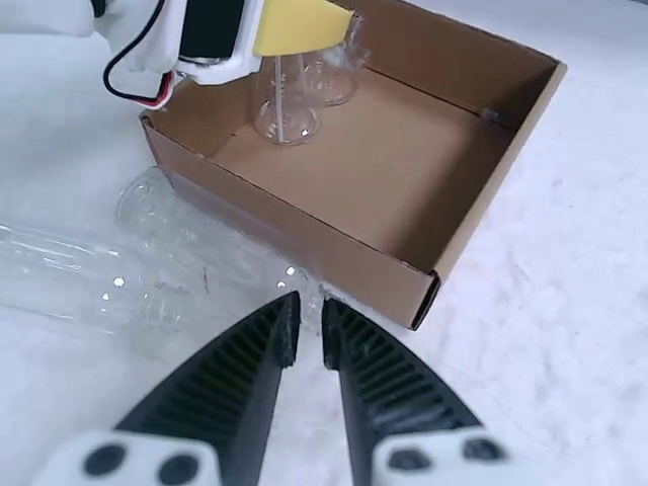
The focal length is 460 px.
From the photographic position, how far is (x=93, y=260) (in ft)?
0.75

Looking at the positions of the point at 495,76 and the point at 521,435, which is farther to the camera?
the point at 495,76

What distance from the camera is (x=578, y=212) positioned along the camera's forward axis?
260 mm

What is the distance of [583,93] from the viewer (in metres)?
0.31

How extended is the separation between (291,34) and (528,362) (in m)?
0.18

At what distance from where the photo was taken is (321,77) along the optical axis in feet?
0.96

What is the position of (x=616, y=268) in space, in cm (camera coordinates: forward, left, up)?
(24.0, -14.9, -1.3)

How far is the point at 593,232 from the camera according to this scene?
0.25 m

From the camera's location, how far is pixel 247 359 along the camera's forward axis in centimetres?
10.6

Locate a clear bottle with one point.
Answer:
(122,264)

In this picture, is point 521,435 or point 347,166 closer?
point 521,435

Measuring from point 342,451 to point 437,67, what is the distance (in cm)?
23.0

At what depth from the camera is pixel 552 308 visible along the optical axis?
0.23 m

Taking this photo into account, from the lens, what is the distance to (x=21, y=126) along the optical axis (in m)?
0.28

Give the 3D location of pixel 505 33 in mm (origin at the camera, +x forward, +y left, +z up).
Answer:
(348, -132, 159)

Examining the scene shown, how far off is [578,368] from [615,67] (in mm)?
240

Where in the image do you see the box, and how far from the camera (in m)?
[385,172], 0.268 m

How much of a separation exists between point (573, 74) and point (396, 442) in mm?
333
